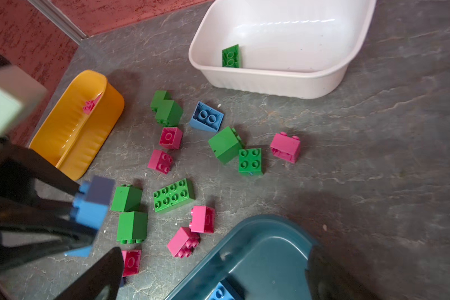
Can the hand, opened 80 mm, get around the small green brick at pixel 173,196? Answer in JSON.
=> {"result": true}
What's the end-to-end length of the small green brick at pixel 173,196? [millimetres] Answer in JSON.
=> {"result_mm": 68}
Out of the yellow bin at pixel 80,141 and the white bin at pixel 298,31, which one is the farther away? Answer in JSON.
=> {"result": "yellow bin"}
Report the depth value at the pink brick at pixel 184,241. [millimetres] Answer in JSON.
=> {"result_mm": 246}
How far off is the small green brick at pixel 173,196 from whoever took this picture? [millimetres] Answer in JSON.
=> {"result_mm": 290}
